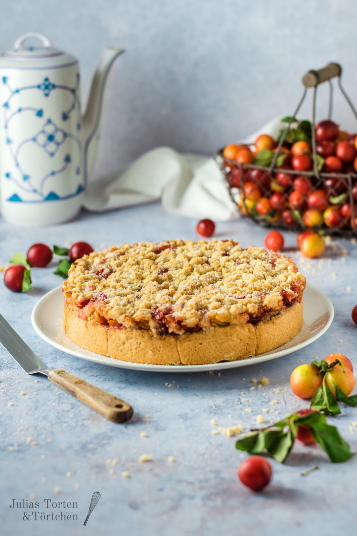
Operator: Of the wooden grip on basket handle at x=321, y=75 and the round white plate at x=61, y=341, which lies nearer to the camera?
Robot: the round white plate
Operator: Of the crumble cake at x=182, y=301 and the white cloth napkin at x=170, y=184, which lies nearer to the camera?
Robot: the crumble cake
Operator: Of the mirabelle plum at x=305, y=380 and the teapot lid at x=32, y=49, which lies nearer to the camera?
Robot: the mirabelle plum
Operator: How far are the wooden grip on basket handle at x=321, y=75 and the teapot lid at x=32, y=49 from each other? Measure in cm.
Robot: 40.8 cm
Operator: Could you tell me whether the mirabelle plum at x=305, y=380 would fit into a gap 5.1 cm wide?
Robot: yes
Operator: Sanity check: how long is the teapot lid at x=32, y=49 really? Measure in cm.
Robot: 8.6 cm
